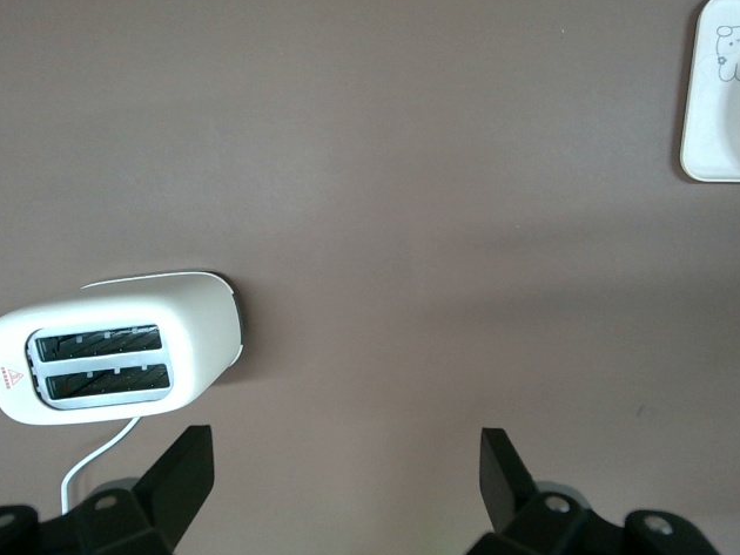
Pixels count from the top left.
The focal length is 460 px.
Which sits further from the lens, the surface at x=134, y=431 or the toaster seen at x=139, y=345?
the surface at x=134, y=431
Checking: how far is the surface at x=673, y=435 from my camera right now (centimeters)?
62.4 centimeters
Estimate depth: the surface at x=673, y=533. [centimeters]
9.1 centimeters
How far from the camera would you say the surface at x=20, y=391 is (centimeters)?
46.2 centimeters
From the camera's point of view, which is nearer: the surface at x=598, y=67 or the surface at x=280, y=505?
the surface at x=598, y=67
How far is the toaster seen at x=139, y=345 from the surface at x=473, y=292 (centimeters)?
40.6 centimeters
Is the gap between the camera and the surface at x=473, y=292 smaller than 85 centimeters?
yes
